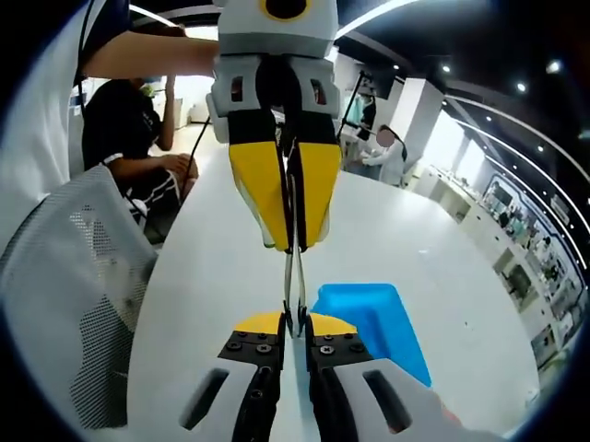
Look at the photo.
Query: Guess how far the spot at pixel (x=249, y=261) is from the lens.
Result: 284 mm
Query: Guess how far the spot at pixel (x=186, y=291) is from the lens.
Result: 212 mm
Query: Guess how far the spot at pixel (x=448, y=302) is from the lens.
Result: 316 mm
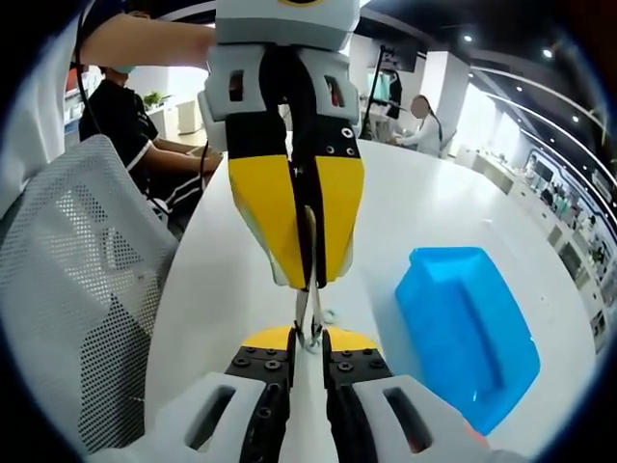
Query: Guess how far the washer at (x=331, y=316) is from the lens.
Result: 160 mm
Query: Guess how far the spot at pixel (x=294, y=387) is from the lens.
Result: 113 mm
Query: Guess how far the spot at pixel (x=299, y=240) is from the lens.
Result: 66 mm
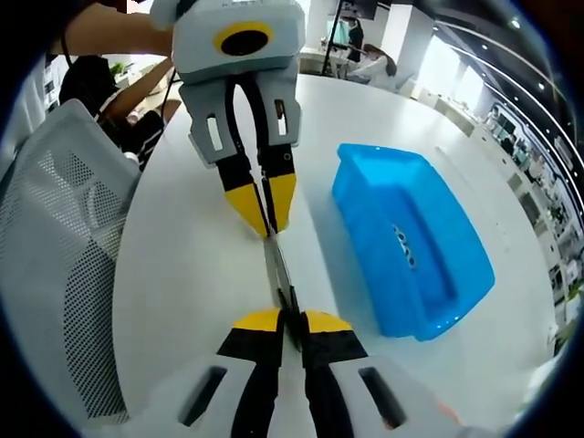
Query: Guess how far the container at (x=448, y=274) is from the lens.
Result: 150 mm
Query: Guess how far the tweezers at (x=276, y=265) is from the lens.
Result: 145 mm
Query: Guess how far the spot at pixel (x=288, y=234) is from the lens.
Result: 162 mm
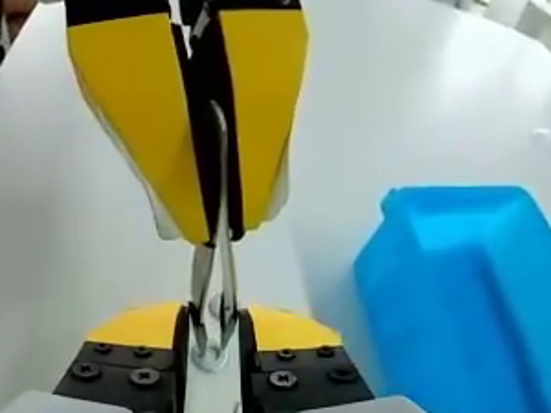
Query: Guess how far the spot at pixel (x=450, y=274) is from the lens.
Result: 220 mm
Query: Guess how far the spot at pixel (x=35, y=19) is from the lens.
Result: 280 mm
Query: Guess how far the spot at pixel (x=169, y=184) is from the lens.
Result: 70 mm
